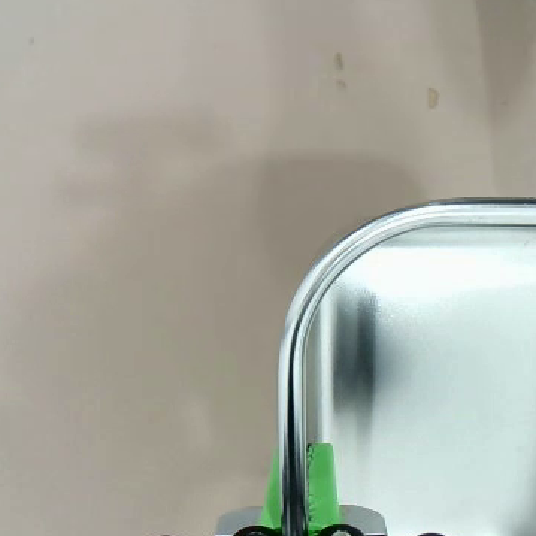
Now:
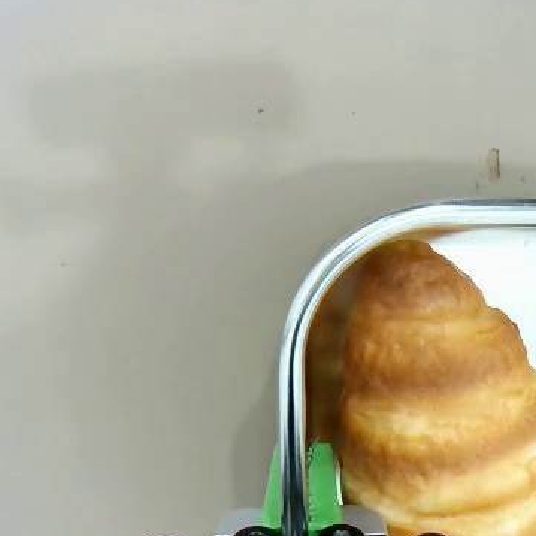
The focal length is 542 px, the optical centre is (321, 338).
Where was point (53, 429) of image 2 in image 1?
[98, 243]
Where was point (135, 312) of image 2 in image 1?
[146, 169]
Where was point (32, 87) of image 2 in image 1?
[88, 59]
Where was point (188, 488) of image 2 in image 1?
[176, 271]
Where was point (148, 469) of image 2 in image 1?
[153, 261]
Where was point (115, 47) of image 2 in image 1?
[131, 37]
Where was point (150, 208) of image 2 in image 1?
[153, 114]
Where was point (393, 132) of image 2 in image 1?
[274, 65]
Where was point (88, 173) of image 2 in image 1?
[120, 100]
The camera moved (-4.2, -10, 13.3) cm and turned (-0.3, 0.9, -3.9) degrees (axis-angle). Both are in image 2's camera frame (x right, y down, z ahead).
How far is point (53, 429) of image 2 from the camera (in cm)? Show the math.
Match in image 1: (98, 243)
Lens distortion: too large to triangulate
Depth ~ 17.1 cm
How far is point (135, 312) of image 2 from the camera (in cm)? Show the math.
Match in image 1: (146, 169)
Lens distortion: too large to triangulate
Depth ~ 16.2 cm
